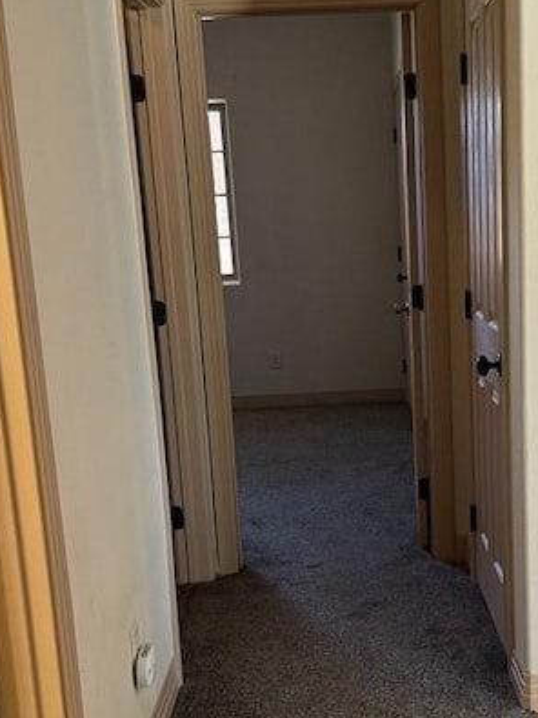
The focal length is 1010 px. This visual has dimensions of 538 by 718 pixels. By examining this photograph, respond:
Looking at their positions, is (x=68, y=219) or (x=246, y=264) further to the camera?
(x=246, y=264)

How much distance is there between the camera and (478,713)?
271 cm

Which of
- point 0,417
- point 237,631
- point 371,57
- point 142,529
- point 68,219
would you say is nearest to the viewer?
point 0,417

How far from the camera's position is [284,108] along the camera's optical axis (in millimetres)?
6956

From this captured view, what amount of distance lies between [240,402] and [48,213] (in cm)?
524

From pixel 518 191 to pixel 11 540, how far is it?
1.51m

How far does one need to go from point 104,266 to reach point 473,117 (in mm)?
1429

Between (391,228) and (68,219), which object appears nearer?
(68,219)

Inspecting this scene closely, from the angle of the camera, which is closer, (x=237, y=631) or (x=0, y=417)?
(x=0, y=417)

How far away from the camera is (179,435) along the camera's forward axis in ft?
12.3

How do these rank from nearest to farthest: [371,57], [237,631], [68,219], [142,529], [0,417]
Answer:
1. [0,417]
2. [68,219]
3. [142,529]
4. [237,631]
5. [371,57]

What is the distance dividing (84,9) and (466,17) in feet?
4.68

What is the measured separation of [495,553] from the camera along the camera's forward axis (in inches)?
126

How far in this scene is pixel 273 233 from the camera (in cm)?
711

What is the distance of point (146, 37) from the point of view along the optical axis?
3.53 metres

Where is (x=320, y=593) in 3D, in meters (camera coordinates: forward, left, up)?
(3.71, -0.19, -0.87)

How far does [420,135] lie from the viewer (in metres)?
3.71

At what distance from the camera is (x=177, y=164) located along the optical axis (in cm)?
364

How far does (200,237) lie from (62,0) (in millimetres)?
1530

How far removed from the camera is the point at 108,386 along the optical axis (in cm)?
245

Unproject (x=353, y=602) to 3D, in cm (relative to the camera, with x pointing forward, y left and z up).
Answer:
(359, -30, -88)

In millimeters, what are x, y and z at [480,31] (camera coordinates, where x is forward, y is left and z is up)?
(3049, -639, 980)

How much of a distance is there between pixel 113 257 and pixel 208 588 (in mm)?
1681
